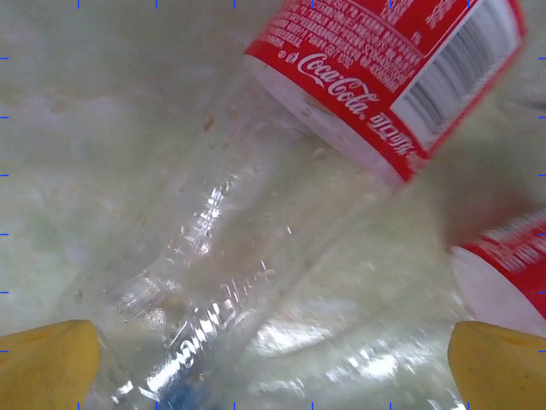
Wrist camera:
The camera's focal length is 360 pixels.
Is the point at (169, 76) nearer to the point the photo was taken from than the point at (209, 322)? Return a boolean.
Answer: True
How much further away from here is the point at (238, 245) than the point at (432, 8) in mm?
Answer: Roughly 73 millimetres
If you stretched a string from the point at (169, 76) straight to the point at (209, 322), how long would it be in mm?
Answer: Roughly 104 millimetres
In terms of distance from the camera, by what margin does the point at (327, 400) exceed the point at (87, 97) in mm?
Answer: Roughly 32 millimetres
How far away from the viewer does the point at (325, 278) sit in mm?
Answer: Roughly 154 millimetres
